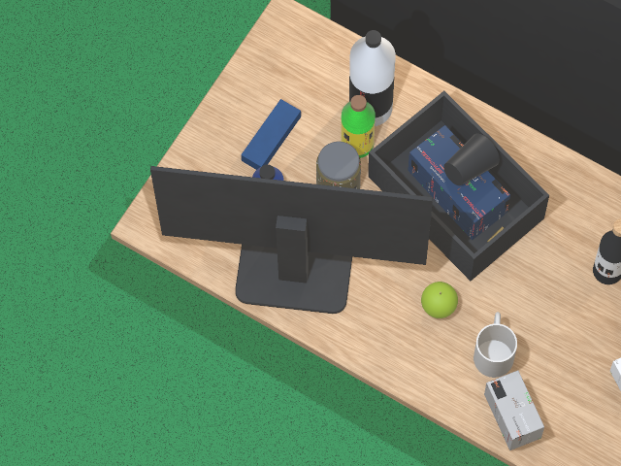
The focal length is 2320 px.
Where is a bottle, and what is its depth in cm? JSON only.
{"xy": [358, 125], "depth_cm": 452.3}
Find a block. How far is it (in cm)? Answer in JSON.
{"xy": [271, 135], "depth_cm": 464.2}
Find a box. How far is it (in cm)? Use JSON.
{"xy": [513, 410], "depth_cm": 437.8}
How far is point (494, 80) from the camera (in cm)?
514.5
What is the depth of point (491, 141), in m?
4.535
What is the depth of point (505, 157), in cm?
452.9
